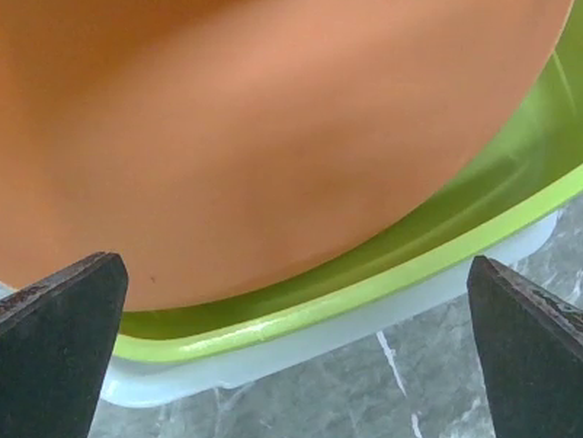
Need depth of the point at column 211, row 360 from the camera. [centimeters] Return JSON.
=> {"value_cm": 28.1}
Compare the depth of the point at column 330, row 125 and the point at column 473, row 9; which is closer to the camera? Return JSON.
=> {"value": "point at column 473, row 9"}
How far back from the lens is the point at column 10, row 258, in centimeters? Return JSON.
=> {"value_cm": 22.1}
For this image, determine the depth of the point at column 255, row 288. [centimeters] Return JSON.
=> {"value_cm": 31.5}
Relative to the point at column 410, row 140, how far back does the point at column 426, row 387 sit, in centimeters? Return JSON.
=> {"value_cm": 9.1}
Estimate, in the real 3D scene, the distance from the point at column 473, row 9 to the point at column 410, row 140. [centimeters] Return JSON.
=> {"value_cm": 6.9}
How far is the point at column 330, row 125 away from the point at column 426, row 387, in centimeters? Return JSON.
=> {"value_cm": 18.7}
